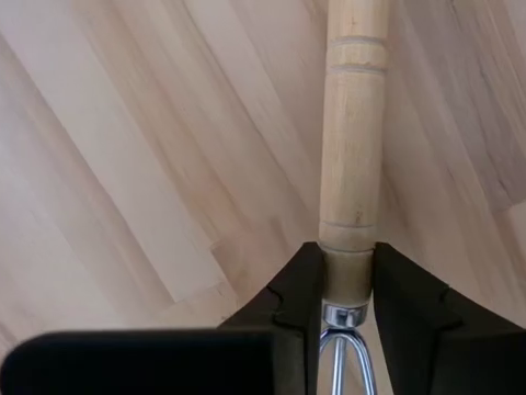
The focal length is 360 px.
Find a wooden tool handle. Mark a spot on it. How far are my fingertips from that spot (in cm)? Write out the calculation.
Where the fingertips would meet: pixel (348, 262), depth ≈ 11.0 cm
Wooden tool handle: pixel (357, 31), depth ≈ 9.2 cm
Ahead = object depth − fingertip depth = 9.2 − 11.0 = -1.8 cm
Right of the fingertips ≈ 0.1 cm
Down from the fingertips ≈ -6.3 cm
Distance = √(ahead² + right² + down²) = √((-1.8)² + 0.1² + (-6.3)²) = 6.6 cm
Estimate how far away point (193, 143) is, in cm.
11.6
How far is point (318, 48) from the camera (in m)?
0.107
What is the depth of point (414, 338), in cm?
6.7
